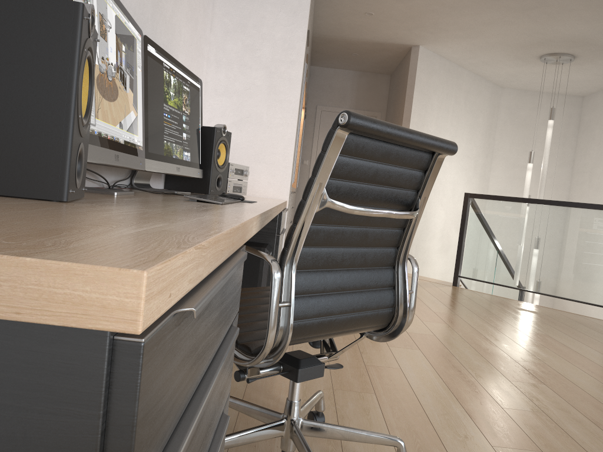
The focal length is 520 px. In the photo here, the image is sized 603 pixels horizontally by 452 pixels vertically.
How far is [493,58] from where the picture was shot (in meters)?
6.39

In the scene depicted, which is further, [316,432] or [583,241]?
[583,241]

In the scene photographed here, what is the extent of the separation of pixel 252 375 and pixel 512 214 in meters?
4.44

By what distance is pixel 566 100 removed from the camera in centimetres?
781

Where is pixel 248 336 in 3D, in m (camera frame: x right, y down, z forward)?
(-0.13, 0.28, 1.31)

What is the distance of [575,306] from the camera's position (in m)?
7.38

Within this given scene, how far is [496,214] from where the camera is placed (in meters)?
5.29

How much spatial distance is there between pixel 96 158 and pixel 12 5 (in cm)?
46

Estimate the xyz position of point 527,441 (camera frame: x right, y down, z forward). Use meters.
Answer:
(0.83, 0.79, 1.91)

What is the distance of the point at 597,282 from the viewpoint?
4622 mm

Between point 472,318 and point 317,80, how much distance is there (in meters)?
4.88

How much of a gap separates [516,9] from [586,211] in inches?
76.9

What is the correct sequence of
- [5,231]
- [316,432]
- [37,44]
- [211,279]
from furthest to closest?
[316,432] > [37,44] > [211,279] > [5,231]

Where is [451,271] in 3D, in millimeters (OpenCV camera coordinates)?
(2138, 640, 7422)

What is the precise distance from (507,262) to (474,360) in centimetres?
260

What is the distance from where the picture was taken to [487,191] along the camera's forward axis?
25.9ft

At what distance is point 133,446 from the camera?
1.15 ft

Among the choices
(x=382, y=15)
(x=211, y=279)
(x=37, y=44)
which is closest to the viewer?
(x=211, y=279)

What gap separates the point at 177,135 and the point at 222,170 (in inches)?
20.9

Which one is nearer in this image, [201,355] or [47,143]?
[201,355]

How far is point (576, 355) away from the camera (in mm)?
3222

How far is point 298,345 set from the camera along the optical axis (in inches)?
109

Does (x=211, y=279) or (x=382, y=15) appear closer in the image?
(x=211, y=279)
